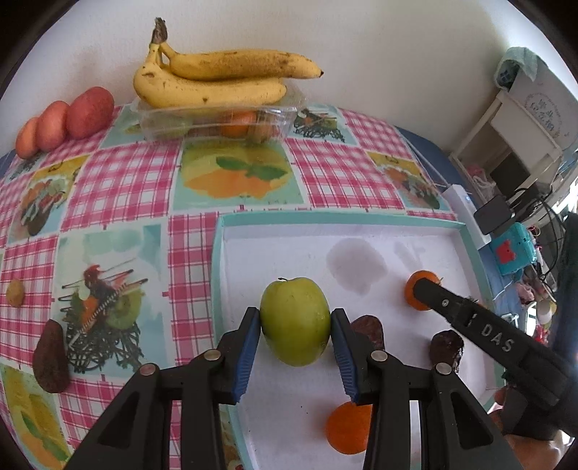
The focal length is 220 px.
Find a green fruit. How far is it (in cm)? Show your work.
Position in the image: (296, 324)
Edge pixels: (261, 327), (329, 317)
Apparent size = sqrt((329 - 261)**2 + (327 - 317)**2) = 69 px
Physical size ~ 3.4 cm
Distance from the camera = focal length * physical size / apparent size = 220 * 3.4 / 69 = 10.8 cm
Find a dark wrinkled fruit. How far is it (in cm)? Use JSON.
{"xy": [368, 325], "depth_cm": 13.8}
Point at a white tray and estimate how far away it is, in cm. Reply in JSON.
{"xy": [277, 420], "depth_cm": 11.6}
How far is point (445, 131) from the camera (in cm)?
41.0
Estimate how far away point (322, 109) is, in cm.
31.2
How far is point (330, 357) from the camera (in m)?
0.144
